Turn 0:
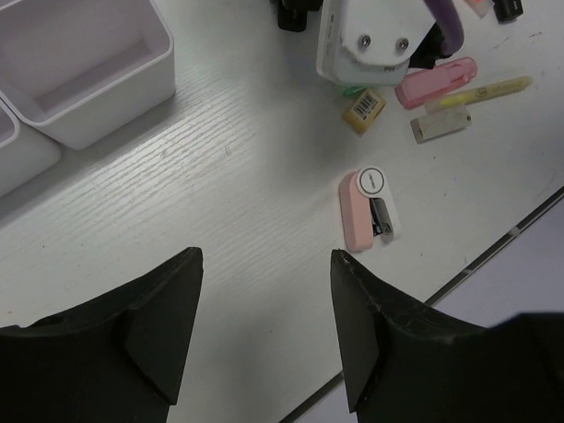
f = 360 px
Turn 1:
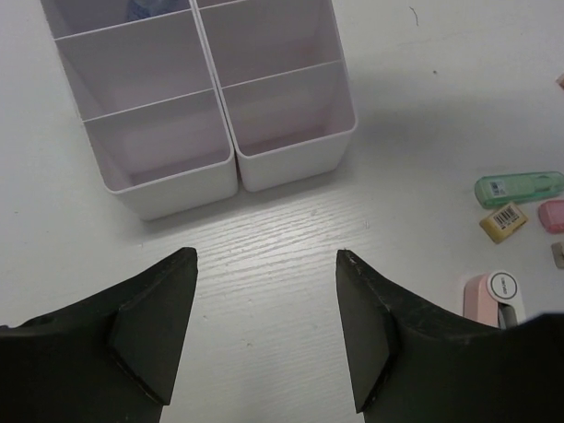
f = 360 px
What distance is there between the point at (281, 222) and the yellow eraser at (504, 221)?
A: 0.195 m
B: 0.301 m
A
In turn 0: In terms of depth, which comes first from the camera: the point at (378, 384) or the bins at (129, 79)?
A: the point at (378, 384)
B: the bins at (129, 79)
A
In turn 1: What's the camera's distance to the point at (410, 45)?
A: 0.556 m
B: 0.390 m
B
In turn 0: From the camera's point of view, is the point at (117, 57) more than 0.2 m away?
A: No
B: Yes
B
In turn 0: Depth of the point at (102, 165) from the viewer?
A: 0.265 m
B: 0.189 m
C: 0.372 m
A
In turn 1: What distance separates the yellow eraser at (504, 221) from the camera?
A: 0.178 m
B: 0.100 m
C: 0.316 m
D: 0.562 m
C
